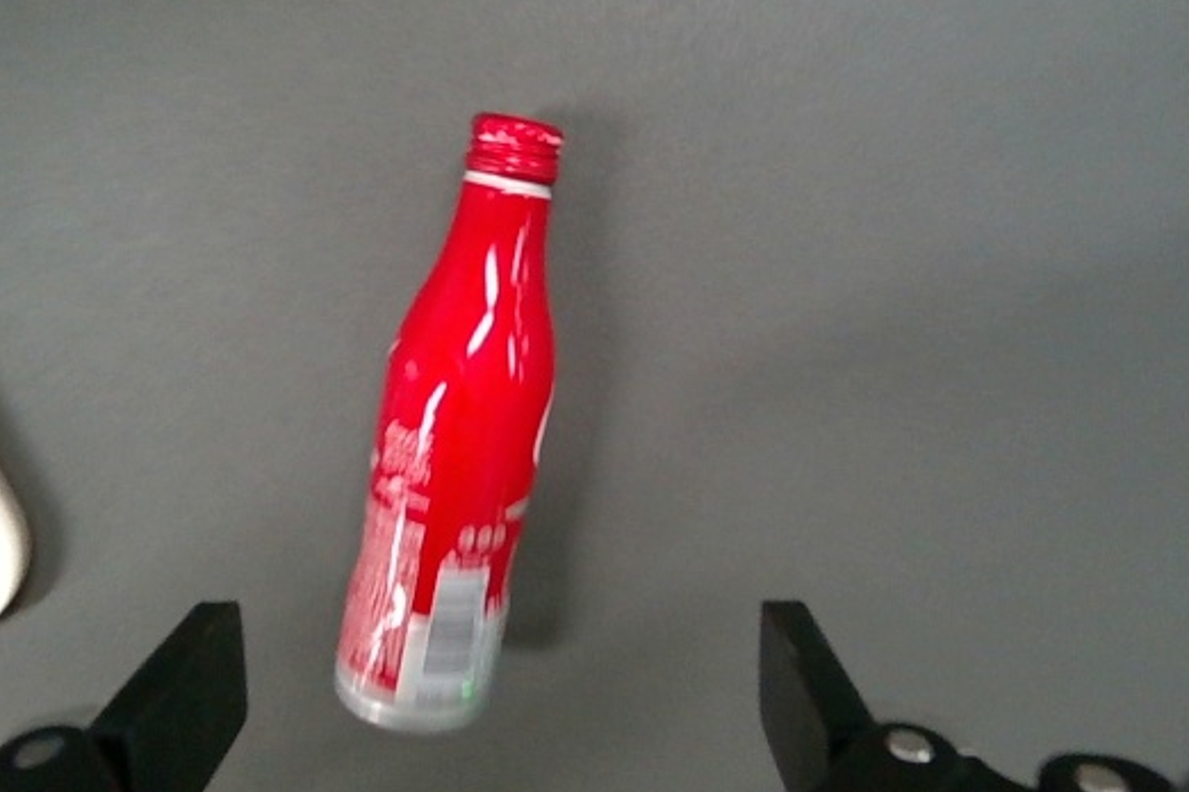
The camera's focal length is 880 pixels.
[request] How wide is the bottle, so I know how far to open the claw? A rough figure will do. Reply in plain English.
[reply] Width-wise, the bottle comes in at 46 millimeters.
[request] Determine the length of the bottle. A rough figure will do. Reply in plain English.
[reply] End to end, the bottle spans about 174 millimeters.
